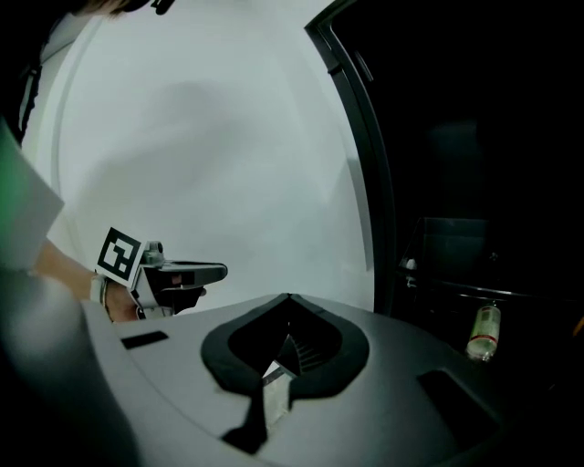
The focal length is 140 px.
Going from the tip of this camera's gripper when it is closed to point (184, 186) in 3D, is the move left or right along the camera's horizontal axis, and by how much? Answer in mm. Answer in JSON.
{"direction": "left", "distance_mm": 273}

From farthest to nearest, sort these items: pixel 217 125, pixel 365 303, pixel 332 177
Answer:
1. pixel 365 303
2. pixel 332 177
3. pixel 217 125

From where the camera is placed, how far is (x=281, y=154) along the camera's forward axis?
46.6 centimetres

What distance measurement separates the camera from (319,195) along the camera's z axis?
56.7cm

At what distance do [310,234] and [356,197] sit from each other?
226mm

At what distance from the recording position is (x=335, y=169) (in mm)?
480

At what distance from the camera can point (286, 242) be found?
1.595ft

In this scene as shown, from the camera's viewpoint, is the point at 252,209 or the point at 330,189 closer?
the point at 252,209

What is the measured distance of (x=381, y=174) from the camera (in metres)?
0.138

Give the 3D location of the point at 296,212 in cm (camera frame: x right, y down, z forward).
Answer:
(1.7, -6.1, 50.8)

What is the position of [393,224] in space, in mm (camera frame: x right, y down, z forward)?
(131, -5, 153)

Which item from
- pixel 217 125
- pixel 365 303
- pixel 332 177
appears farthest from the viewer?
pixel 365 303

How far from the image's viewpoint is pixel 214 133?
1.094 feet

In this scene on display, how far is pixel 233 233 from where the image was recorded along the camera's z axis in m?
0.383

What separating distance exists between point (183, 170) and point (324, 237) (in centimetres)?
55.8

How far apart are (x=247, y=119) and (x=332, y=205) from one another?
17.92 inches

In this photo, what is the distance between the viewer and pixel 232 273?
376 millimetres

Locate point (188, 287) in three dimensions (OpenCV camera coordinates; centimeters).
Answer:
(-14.8, 8.6, 16.2)

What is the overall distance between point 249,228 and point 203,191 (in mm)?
172

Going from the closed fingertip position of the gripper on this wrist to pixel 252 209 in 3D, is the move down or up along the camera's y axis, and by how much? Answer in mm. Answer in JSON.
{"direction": "up", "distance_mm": 113}

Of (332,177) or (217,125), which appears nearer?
(217,125)

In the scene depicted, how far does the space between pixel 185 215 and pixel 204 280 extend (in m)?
0.223

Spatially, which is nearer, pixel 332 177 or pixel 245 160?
pixel 245 160

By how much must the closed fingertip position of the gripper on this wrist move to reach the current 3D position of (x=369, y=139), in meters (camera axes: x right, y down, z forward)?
(0.096, -0.156, 0.023)

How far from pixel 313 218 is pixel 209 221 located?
1.239 ft

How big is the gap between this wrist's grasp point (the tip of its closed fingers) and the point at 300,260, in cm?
42.4

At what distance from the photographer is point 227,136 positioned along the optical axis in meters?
0.357
